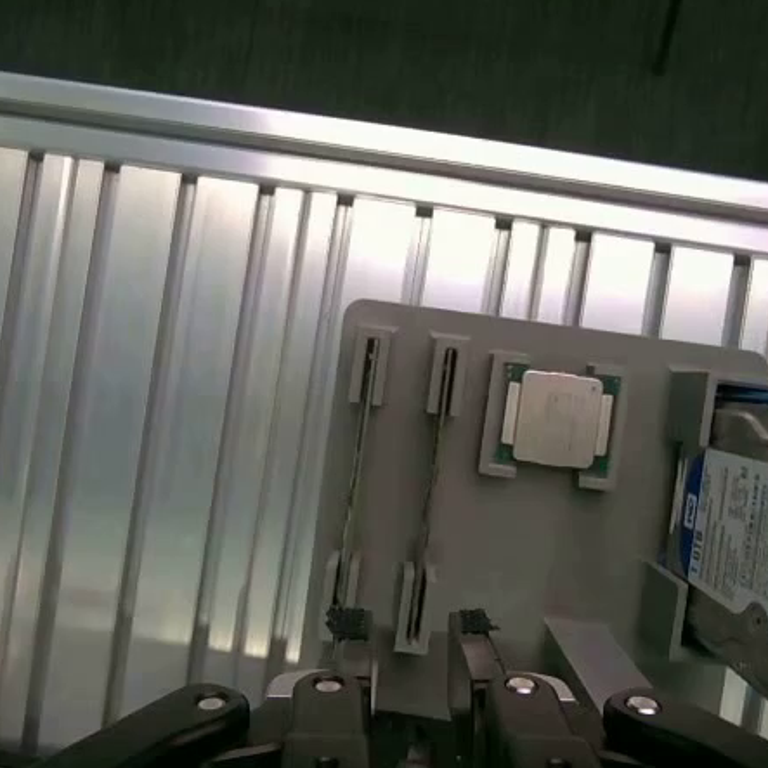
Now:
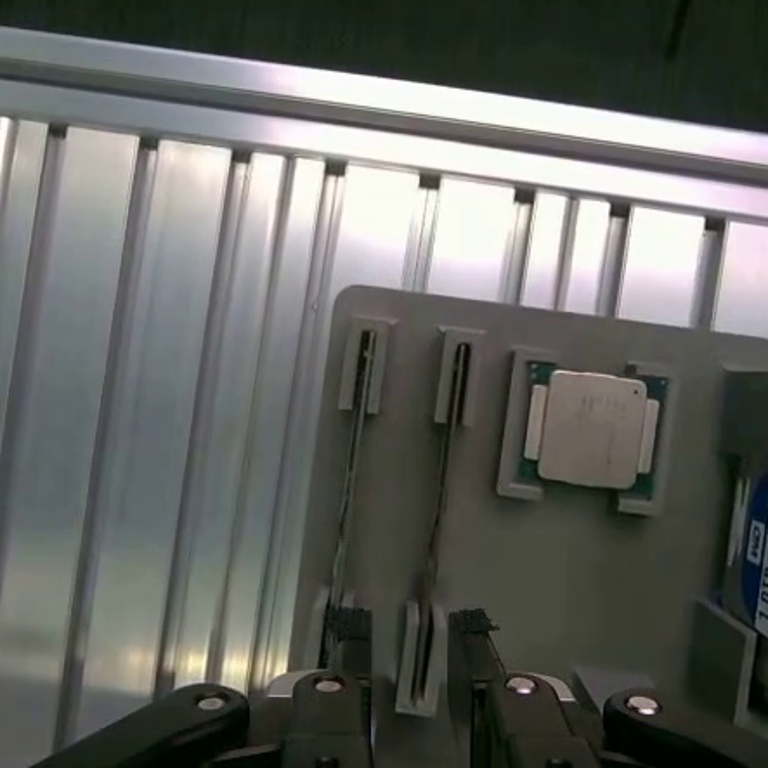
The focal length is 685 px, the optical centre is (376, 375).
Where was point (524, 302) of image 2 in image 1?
[503, 313]
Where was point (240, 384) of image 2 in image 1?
[265, 381]
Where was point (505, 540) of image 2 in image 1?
[486, 511]
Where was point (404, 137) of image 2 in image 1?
[403, 174]
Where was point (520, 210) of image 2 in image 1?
[501, 235]
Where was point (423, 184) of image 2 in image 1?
[419, 214]
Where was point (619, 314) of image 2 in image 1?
[582, 324]
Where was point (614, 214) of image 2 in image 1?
[579, 239]
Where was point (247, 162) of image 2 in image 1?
[271, 194]
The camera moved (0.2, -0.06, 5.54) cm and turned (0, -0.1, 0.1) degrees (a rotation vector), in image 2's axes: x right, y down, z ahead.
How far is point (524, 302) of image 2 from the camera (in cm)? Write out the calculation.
In image 1: (503, 313)
Lens distortion: small
Corrected for the turn = (503, 313) rotated by (0, 0.1, -0.1) degrees = (504, 313)
Disparity in x = 504 − 524 = -20 px
Pixels from centre = 504 − 376 = 128 px
Depth = (focal length × move right − pixels from centre × move ahead) / disparity = (685 × 0.2 − 128 × 5.54) / (-20) = (137 − 709.12) / (-20) = -572.12 / (-20) = 28.6 cm
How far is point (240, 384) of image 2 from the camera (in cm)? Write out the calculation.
In image 1: (265, 381)
Lens distortion: small
Corrected for the turn = (265, 381) rotated by (0, 0.1, -0.1) degrees = (266, 381)
Disparity in x = 266 − 240 = 26 px
Pixels from centre = 266 − 376 = -110 px
Depth = (focal length × move right − pixels from centre × move ahead) / disparity = (685 × 0.2 − (-110) × 5.54) / 26 = (137 − (-609.4)) / 26 = 746.4 / 26 = 28.7 cm
